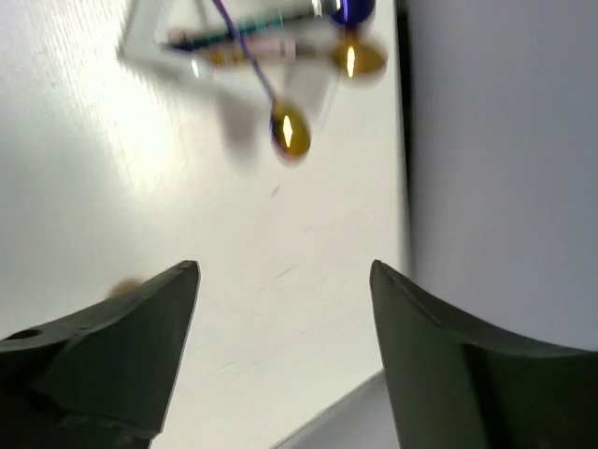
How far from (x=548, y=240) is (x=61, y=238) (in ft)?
1.718

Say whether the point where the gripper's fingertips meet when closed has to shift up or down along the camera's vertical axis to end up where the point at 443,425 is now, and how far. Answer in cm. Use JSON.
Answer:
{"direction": "down", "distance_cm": 2.6}

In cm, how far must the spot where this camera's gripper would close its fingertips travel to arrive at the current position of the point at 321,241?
35.2

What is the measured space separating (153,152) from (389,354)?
1.034 ft

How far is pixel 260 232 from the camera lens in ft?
1.457

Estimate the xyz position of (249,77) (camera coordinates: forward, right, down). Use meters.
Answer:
(0.390, -0.053, -0.163)

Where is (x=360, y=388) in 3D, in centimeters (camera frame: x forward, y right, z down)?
(62.9, 10.5, 27.3)

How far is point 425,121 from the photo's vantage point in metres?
0.532

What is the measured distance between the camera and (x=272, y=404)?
52.4cm

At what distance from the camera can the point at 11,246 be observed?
31.3 centimetres

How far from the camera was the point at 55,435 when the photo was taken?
0.221 ft

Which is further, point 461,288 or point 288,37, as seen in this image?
point 461,288

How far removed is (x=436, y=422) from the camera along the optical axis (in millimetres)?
81

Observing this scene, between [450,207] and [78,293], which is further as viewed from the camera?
[450,207]

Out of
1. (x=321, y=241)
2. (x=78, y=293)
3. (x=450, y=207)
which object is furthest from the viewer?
(x=450, y=207)

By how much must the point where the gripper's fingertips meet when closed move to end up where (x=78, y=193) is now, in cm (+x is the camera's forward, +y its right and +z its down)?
(18.2, -19.5, -5.0)

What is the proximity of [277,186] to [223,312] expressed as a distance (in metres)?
0.166

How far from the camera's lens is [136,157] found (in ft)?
1.148

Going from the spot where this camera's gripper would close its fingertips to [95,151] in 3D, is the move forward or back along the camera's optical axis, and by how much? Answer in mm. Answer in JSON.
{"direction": "forward", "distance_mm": 181}

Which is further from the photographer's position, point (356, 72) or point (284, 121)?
point (356, 72)

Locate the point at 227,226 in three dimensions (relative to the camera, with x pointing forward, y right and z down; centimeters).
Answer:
(41.9, -8.2, -0.4)

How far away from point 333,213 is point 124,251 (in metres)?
0.262

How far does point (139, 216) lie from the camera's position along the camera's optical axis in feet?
1.196

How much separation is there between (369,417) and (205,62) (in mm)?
624

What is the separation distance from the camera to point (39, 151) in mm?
308

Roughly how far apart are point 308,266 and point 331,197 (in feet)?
0.318

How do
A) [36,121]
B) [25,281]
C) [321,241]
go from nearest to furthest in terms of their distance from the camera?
[36,121], [25,281], [321,241]
